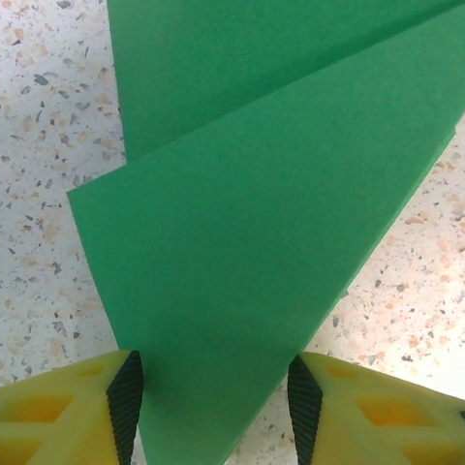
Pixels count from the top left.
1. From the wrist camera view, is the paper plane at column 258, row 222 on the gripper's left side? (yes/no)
No
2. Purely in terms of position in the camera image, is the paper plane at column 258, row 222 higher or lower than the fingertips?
The paper plane at column 258, row 222 is higher in the camera image.
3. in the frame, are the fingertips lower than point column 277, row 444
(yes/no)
No.
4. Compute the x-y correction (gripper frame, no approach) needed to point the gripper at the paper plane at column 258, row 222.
Move the gripper 0.011 m right and 0.031 m up.
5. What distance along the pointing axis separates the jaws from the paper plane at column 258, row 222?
The paper plane at column 258, row 222: 0.020 m.
